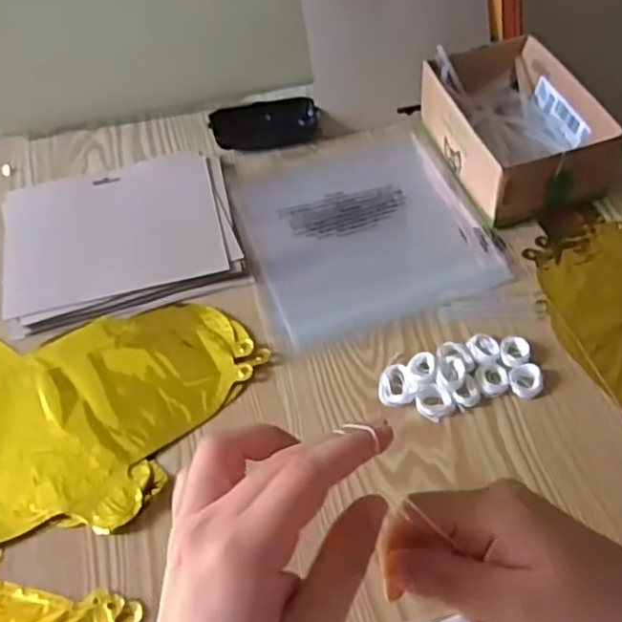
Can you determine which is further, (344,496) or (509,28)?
(509,28)

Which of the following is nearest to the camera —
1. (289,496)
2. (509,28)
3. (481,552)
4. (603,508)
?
(289,496)

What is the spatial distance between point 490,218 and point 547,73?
189 mm

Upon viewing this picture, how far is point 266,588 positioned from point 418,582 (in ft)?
0.211

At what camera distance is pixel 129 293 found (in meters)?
0.624

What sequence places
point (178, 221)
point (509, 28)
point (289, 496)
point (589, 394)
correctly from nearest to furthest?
1. point (289, 496)
2. point (589, 394)
3. point (178, 221)
4. point (509, 28)

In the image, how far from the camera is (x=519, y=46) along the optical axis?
28.16 inches

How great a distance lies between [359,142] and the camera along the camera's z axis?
742 millimetres

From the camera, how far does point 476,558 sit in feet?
0.827

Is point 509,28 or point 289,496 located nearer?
point 289,496

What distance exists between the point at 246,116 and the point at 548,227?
1.110 feet

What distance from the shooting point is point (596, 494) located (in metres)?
0.451

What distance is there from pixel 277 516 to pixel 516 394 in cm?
33.4

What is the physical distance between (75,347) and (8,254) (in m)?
0.137

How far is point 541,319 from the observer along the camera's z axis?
55.9cm

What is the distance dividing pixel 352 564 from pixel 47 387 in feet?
1.307

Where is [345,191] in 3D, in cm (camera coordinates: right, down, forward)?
(3.6, -11.8, 68.9)

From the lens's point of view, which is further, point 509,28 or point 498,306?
point 509,28

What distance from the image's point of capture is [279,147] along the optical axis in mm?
749

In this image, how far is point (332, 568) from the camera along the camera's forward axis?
233 millimetres

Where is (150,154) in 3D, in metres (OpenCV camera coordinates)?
(-0.168, -0.165, 0.764)

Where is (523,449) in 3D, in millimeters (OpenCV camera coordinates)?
(158, 103, 483)

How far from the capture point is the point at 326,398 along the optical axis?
0.530 meters
